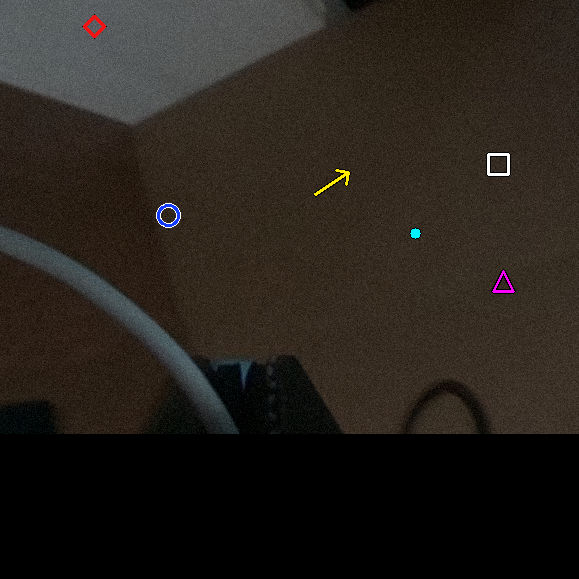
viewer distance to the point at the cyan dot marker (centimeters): 86.7
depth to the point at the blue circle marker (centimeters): 99.8
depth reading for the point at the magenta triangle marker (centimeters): 82.8
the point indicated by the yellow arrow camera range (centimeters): 90.1
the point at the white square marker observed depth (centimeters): 83.4
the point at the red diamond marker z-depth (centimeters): 72.3
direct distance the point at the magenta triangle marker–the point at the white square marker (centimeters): 14.6
